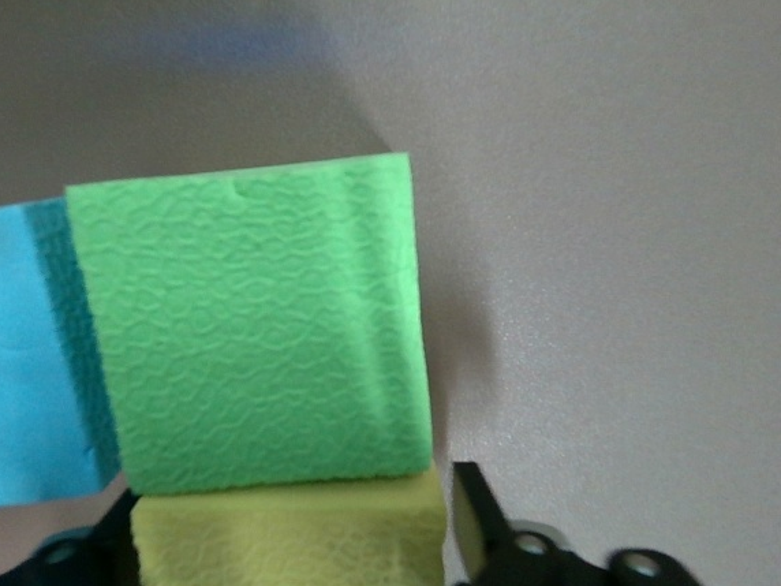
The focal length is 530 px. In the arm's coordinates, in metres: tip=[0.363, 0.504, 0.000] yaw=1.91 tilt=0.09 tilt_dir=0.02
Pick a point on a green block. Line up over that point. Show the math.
Green block: pixel (254, 294)
Spot straight below the gripper: (313, 472)
Gap right in the picture ≈ -0.004 m
Gap up in the picture ≈ 0.071 m
Picture right, in the arm's axes = (cos(yaw), sin(yaw)) = (cos(1.91), sin(1.91)) = (-0.333, 0.943)
Picture up, in the arm's axes = (-sin(yaw), cos(yaw)) = (-0.943, -0.333)
Move = gap right × picture right + gap up × picture up = -0.004 × (-0.333, 0.943) + 0.071 × (-0.943, -0.333) = (-0.066, -0.027) m
Goal = tip + move = (0.363, 0.504) + (-0.066, -0.027) = (0.297, 0.477) m
Length of the move = √((-0.066)² + (-0.027)²) = 0.071 m
Lined up before the move (within 0.02 m)? 0.071 ≥ 0.02, so no
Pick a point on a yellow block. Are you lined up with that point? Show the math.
Yellow block: pixel (331, 544)
Spot straight below the gripper: (313, 472)
Gap right in the picture ≈ 0.009 m
Gap up in the picture ≈ 0.023 m, after correcting for the viewing angle (in raw pixels, the point is below the landing spot)
Picture right, in the arm's axes = (cos(yaw), sin(yaw)) = (cos(1.91), sin(1.91)) = (-0.333, 0.943)
Picture up, in the arm's axes = (-sin(yaw), cos(yaw)) = (-0.943, -0.333)
Move = gap right × picture right + gap up × picture up = 0.009 × (-0.333, 0.943) + 0.023 × (-0.943, -0.333) = (-0.025, 0.001) m
Goal = tip + move = (0.363, 0.504) + (-0.025, 0.001) = (0.338, 0.505) m
Length of the move = √((-0.025)² + 0.001²) = 0.025 m
Lined up (within 0.02 m)? 0.025 ≥ 0.02, so no
